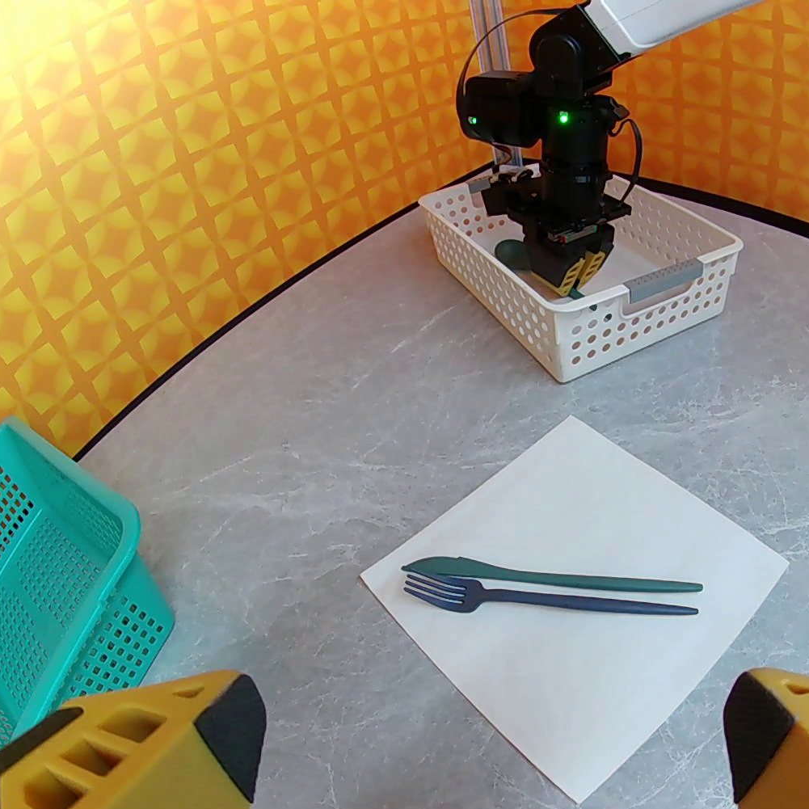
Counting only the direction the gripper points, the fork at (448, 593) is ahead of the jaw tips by 18.2 centimeters.
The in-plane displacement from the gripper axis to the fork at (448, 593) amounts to 0.6 centimeters left and 15.2 centimeters down.
